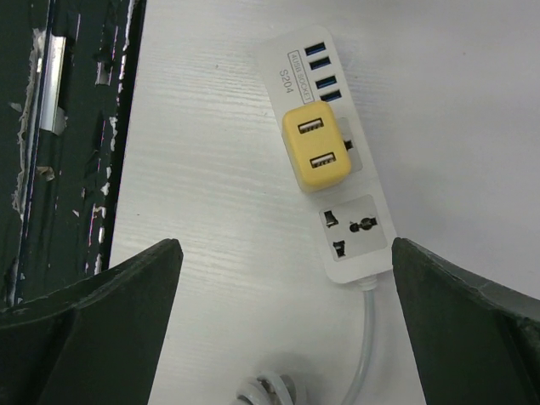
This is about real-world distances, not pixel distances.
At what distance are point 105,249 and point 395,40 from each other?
0.833ft

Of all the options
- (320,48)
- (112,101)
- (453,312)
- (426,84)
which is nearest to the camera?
(453,312)

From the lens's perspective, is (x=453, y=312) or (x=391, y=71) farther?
(x=391, y=71)

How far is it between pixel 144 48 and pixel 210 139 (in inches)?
3.27

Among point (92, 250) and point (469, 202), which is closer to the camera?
point (469, 202)

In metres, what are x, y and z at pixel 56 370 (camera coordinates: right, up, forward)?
(-0.041, -0.033, 0.073)

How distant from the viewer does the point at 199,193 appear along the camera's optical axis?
0.27 metres

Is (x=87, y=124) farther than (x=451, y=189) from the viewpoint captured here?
Yes

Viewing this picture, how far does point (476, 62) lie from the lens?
24.0 centimetres

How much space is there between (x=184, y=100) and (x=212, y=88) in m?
0.02

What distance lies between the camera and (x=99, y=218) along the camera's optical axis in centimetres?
27.5

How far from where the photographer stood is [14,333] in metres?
0.06

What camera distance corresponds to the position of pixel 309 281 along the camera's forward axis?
0.840 ft

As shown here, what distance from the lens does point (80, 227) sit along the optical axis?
277 millimetres

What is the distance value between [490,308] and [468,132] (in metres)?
0.20

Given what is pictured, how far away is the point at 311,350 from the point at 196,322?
0.277ft

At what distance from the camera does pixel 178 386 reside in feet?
0.88

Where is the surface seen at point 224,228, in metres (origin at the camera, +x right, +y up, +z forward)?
(-0.032, -0.018, 0.264)

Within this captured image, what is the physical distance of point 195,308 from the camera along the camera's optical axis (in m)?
0.27

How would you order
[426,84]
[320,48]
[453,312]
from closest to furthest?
[453,312] → [320,48] → [426,84]

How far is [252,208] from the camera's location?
0.26 m

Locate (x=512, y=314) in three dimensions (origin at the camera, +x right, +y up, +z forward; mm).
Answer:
(49, -22, 71)

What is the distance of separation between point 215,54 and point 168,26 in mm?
41
